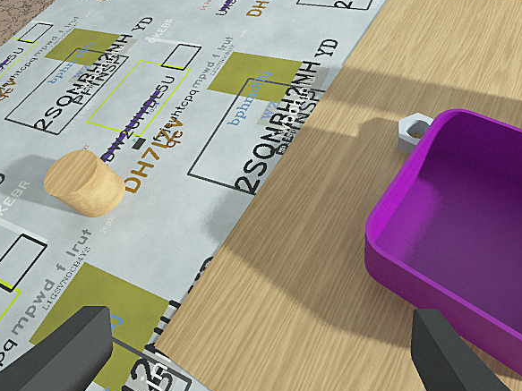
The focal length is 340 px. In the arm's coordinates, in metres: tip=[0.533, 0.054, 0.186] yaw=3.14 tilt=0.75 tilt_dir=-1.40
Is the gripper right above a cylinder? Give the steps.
Cylinder: at (85, 183)
Spot straight below the gripper: (322, 365)
Error right in the picture ≈ -0.227 m
Error up in the picture ≈ 0.156 m
Picture right, in the arm's axes = (cos(yaw), sin(yaw)) = (cos(3.14), sin(3.14)) = (-1.000, 0.002)
Picture up, in the arm's axes = (-sin(yaw), cos(yaw)) = (-0.002, -1.000)
Move = error right × picture right + error up × picture up = -0.227 × (-1.000, 0.002) + 0.156 × (-0.002, -1.000) = (0.227, -0.156) m
New position = tip + move = (0.533, 0.054) + (0.227, -0.156) = (0.760, -0.102) m
Distance to move = √(0.227² + (-0.156)²) = 0.275 m
Lined up (within 0.02 m)? 0.275 ≥ 0.02, so no
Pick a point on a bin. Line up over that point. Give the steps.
Bin: at (508, 247)
Spot straight below the gripper: (322, 365)
Error right in the picture ≈ 0.161 m
Error up in the picture ≈ 0.087 m
Picture right, in the arm's axes = (cos(yaw), sin(yaw)) = (cos(3.14), sin(3.14)) = (-1.000, 0.002)
Picture up, in the arm's axes = (-sin(yaw), cos(yaw)) = (-0.002, -1.000)
Move = error right × picture right + error up × picture up = 0.161 × (-1.000, 0.002) + 0.087 × (-0.002, -1.000) = (-0.161, -0.087) m
New position = tip + move = (0.533, 0.054) + (-0.161, -0.087) = (0.372, -0.033) m
Distance to move = √((-0.161)² + (-0.087)²) = 0.183 m
Lined up before the move (within 0.02 m)? 0.183 ≥ 0.02, so no
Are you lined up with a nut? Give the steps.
Nut: at (411, 126)
Spot straight below the gripper: (322, 365)
Error right in the picture ≈ 0.103 m
Error up in the picture ≈ 0.219 m
Picture right, in the arm's axes = (cos(yaw), sin(yaw)) = (cos(3.14), sin(3.14)) = (-1.000, 0.002)
Picture up, in the arm's axes = (-sin(yaw), cos(yaw)) = (-0.002, -1.000)
Move = error right × picture right + error up × picture up = 0.103 × (-1.000, 0.002) + 0.219 × (-0.002, -1.000) = (-0.103, -0.219) m
New position = tip + move = (0.533, 0.054) + (-0.103, -0.219) = (0.430, -0.165) m
Distance to move = √((-0.103)² + (-0.219)²) = 0.242 m
Lined up (within 0.02 m)? 0.242 ≥ 0.02, so no
